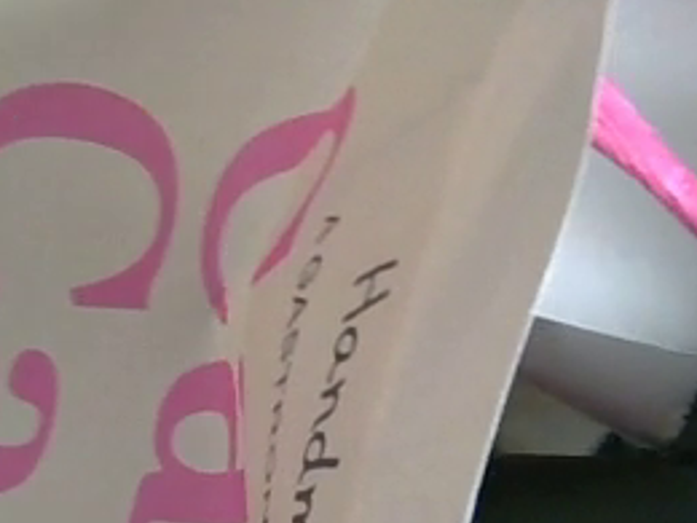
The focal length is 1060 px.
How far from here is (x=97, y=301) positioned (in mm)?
152

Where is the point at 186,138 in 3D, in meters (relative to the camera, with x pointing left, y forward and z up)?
(0.023, 0.147, 0.017)

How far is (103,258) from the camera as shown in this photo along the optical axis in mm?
152

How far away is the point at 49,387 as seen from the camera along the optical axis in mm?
151

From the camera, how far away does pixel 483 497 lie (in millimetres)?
150

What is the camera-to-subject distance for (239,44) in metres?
0.143

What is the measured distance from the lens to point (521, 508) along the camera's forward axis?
0.146 metres

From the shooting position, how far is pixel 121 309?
15.2 cm

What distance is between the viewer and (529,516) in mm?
144

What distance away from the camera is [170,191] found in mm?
149

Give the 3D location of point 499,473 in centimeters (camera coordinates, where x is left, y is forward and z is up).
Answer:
(-2.2, 15.3, -3.1)

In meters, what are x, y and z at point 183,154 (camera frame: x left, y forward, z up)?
(0.023, 0.148, 0.015)
